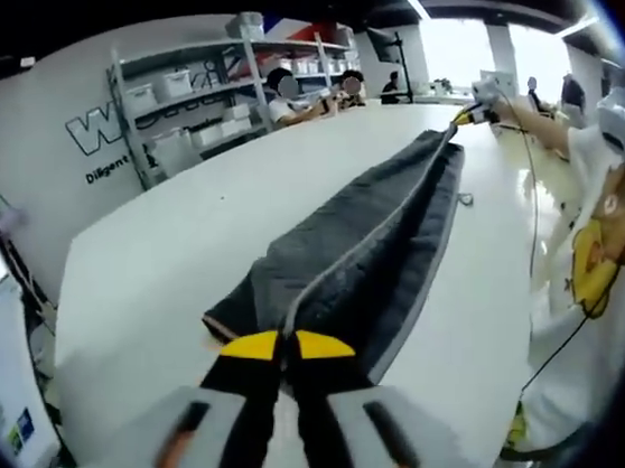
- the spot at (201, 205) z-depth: 525mm
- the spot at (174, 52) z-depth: 1477mm
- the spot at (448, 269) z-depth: 228mm
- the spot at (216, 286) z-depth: 277mm
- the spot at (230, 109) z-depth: 2266mm
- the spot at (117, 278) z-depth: 324mm
